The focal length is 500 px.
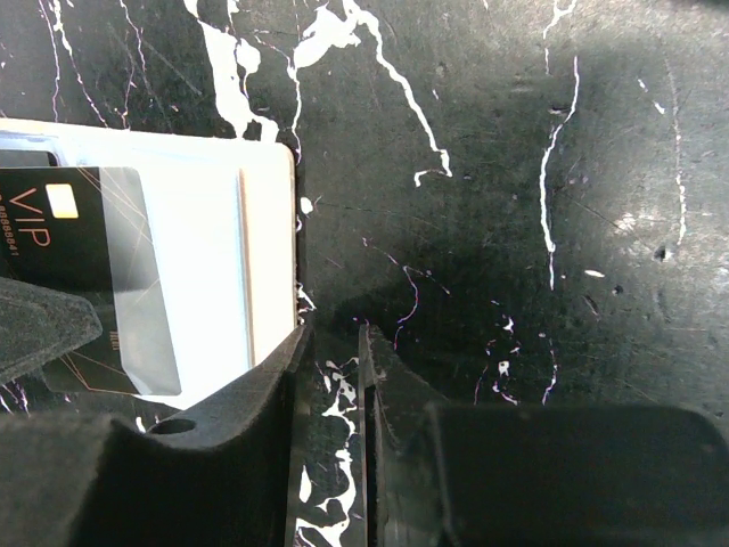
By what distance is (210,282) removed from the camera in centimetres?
15.9

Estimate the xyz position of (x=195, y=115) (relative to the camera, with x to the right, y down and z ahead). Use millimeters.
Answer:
(-51, -47, 148)

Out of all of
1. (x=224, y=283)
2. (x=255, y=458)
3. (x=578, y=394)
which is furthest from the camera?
(x=224, y=283)

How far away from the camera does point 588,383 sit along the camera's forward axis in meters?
0.132

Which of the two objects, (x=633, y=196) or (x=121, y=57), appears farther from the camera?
(x=121, y=57)

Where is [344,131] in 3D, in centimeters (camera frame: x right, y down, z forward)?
(-0.5, -3.8, 13.2)

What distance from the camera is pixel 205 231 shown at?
0.153 metres

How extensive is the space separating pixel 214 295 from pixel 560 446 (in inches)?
5.62

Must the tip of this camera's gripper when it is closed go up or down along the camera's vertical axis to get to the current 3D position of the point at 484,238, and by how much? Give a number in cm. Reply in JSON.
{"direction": "up", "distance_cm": 2.8}

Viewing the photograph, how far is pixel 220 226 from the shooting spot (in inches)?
5.96

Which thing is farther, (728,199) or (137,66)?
(137,66)

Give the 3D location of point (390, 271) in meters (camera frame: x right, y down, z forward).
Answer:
(0.007, 0.000, 0.142)

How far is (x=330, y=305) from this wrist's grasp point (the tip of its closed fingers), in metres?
0.010

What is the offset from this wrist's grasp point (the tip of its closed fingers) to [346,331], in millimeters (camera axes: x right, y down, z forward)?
(4, -1, 6)

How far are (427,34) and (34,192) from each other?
0.419 feet

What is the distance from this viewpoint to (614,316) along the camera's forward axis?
12.3cm

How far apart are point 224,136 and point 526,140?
0.086 meters

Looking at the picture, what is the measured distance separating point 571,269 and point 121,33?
0.146m

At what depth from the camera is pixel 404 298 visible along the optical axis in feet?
0.470

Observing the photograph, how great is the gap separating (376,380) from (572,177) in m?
0.066

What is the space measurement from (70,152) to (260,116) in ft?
0.228

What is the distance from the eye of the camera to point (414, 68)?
0.395 ft

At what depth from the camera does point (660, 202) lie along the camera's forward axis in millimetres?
111

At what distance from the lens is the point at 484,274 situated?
5.19 inches

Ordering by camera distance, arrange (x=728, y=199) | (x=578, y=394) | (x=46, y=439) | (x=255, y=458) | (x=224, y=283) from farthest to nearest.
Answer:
(x=224, y=283), (x=578, y=394), (x=728, y=199), (x=255, y=458), (x=46, y=439)

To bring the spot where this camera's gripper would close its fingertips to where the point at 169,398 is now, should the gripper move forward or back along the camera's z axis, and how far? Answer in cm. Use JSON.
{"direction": "forward", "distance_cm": 3.3}

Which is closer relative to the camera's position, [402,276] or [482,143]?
[482,143]
